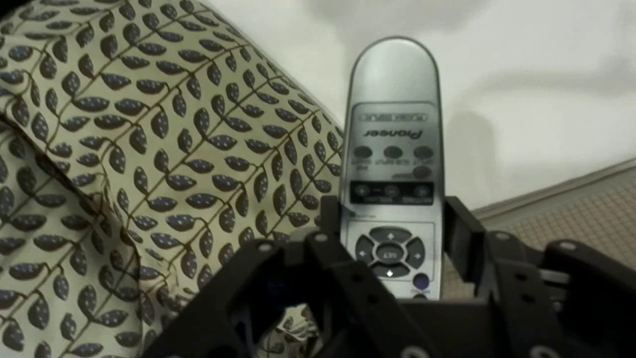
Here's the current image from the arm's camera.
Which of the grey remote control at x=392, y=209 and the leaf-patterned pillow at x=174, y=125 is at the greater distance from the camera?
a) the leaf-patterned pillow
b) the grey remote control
a) the leaf-patterned pillow

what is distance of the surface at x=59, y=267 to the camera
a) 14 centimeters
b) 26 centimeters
b) 26 centimeters

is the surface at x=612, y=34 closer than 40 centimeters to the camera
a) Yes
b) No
a) Yes

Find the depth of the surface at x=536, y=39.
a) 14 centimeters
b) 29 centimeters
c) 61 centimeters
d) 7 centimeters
b) 29 centimeters

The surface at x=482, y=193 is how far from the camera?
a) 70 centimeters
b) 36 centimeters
b) 36 centimeters

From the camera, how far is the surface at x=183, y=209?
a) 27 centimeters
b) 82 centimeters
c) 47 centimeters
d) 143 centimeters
a) 27 centimeters

